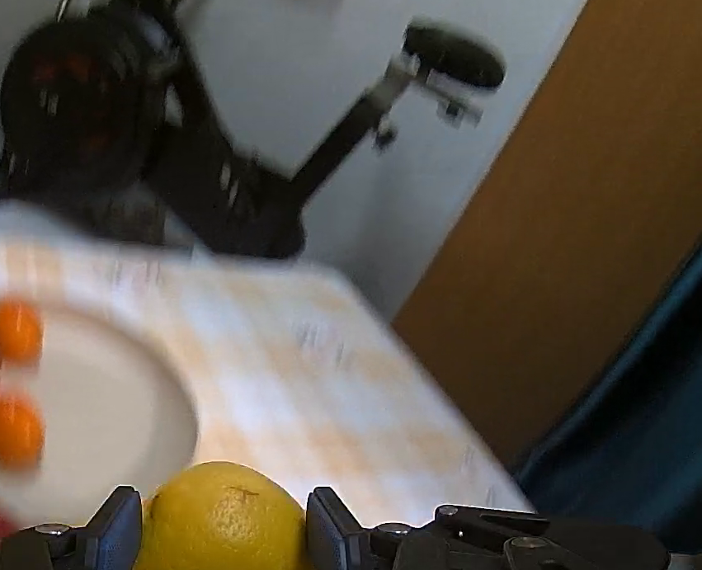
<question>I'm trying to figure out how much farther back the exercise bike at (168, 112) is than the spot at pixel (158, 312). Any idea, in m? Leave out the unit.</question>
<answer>0.81</answer>
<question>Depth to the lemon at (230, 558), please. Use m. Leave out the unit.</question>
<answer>0.13</answer>
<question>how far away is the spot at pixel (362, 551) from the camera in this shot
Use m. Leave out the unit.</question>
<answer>0.11</answer>
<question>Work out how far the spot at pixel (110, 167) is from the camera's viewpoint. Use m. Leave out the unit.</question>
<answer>1.32</answer>
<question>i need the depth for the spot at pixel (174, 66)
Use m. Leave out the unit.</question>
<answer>1.22</answer>
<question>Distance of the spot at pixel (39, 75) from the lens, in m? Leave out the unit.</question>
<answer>1.28</answer>
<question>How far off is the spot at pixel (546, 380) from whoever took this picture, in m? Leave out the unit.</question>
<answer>0.93</answer>
